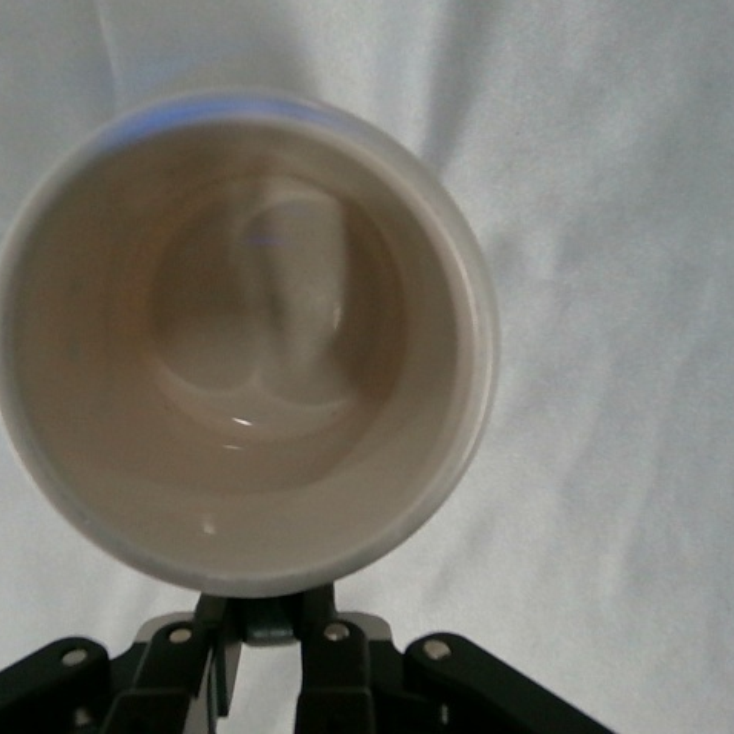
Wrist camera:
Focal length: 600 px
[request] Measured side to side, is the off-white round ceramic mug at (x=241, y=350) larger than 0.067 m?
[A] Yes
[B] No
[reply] A
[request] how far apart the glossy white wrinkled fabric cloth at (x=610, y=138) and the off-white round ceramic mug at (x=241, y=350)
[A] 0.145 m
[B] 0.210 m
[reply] A
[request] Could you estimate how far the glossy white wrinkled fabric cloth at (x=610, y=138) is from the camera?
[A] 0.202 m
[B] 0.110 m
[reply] A
